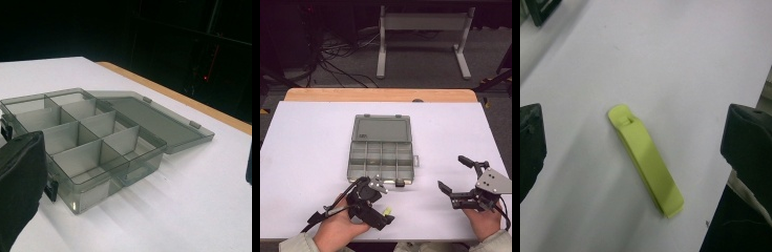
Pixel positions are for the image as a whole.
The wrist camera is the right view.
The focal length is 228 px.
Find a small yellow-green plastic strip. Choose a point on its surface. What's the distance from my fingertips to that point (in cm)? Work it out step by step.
Where the fingertips would meet: at (639, 139), depth ≈ 11.2 cm
Small yellow-green plastic strip: at (646, 157), depth ≈ 12.2 cm
Forward = object depth - fingertip depth = 12.2 - 11.2 = 1.0 cm
Right of the fingertips ≈ 0.5 cm
Down from the fingertips ≈ 1.1 cm
Total distance = √(forward² + right² + down²) = √(1.0² + 0.5² + 1.1²) = 1.6 cm
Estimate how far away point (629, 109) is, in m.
0.128
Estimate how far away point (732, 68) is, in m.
0.156
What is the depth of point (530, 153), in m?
0.083
